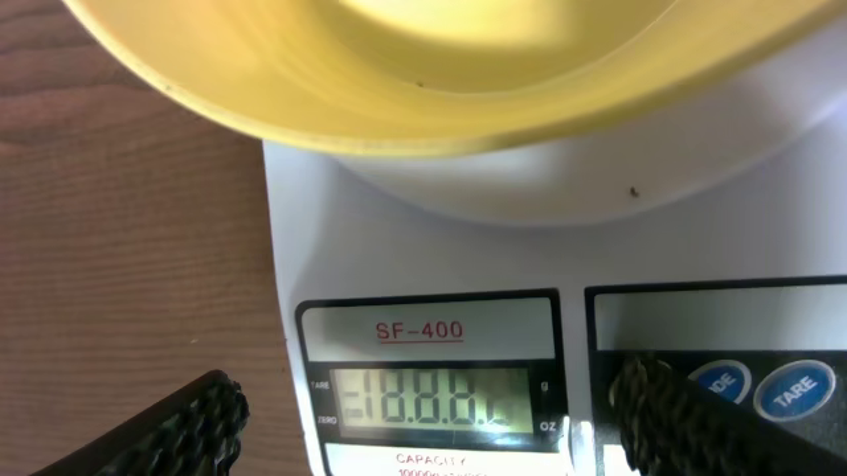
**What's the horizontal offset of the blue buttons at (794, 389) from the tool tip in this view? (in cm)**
right: 7.8 centimetres

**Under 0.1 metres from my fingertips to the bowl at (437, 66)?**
yes

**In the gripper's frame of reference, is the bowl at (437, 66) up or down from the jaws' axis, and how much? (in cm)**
up: 6.5 centimetres

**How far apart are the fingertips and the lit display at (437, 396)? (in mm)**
16 millimetres

